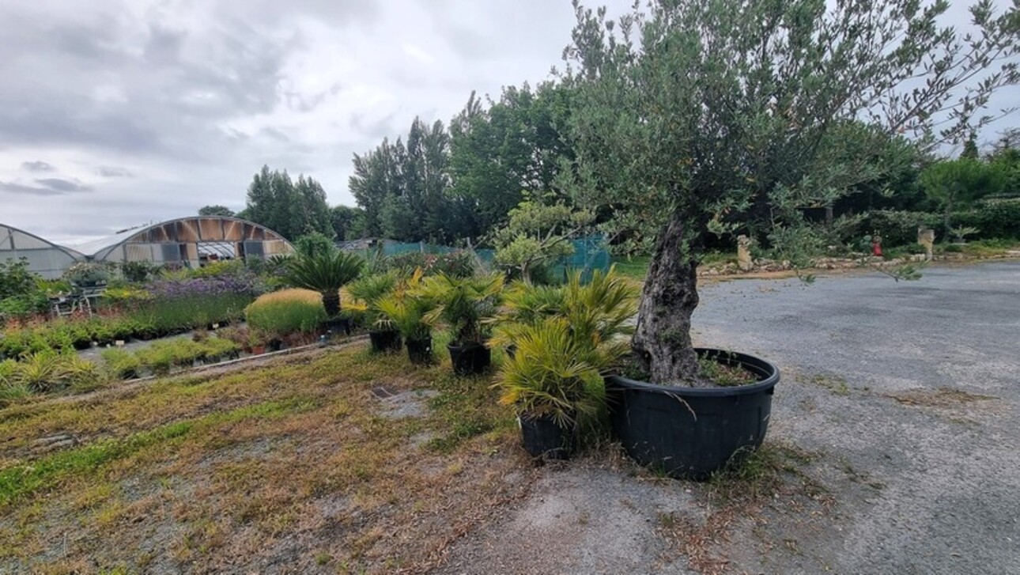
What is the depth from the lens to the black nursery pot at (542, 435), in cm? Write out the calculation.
Edge pixels: (521, 437), (572, 437)
Actual size across the line of sight ≈ 31.6 cm
Size in pixels = 572 − 521 = 51 px
Focal length ≈ 410 px
Depth = focal length × actual size ÷ size in pixels = 410 × 31.6 ÷ 51 = 254.0 cm
